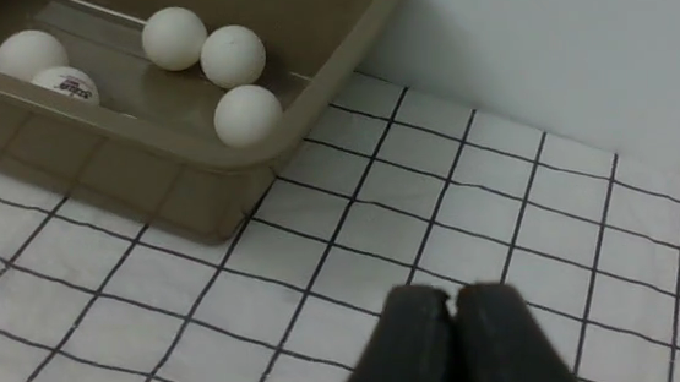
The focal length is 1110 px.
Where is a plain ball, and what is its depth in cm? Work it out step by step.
Position in the image: (230, 52)
Edges: (201, 64), (263, 48)
Span in pixels = √((263 - 201)² + (64 - 48)²) = 64 px
True span ≈ 3.9 cm
Distance = focal length · true span / span in pixels = 1110 · 3.9 / 64 = 67.6 cm
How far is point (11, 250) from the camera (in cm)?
57.6
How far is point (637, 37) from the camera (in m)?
0.67
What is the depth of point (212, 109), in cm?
69.3
